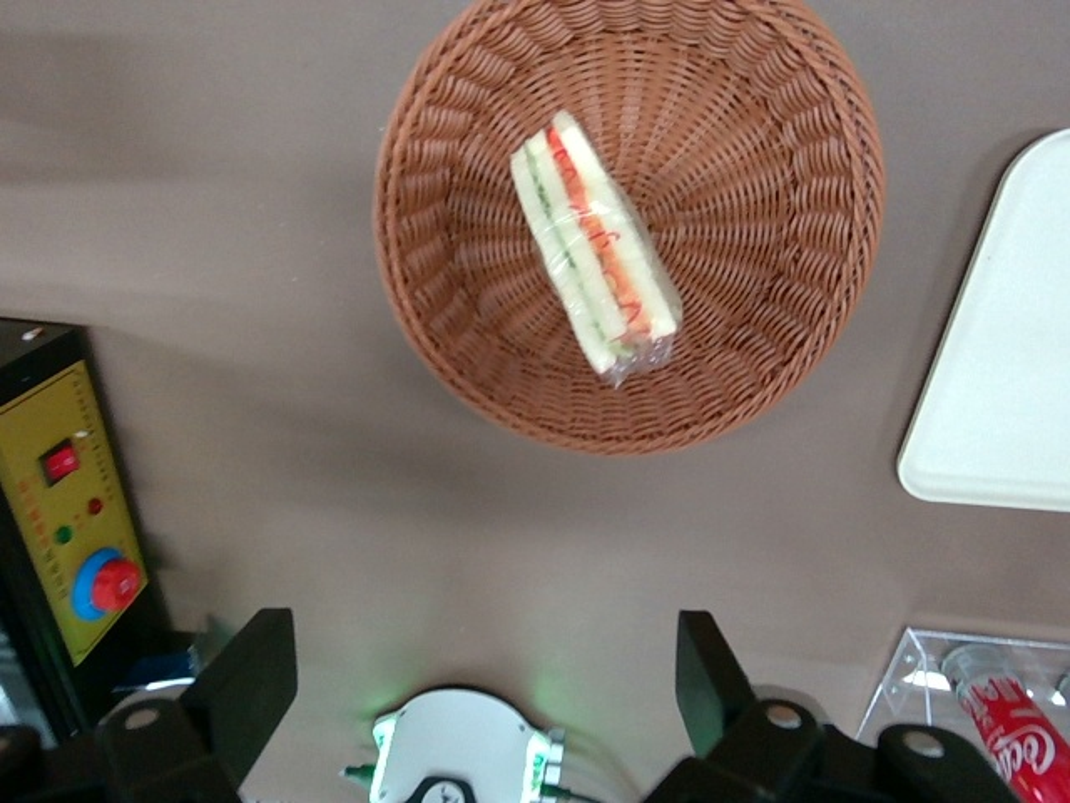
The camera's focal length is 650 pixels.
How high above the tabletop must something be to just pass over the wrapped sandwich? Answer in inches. 5.2 inches.
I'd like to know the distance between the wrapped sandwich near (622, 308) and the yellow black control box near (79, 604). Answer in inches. 19.1 inches.
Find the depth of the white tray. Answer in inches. 18.7 inches.
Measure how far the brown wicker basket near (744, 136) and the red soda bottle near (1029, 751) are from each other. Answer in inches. 19.6 inches.
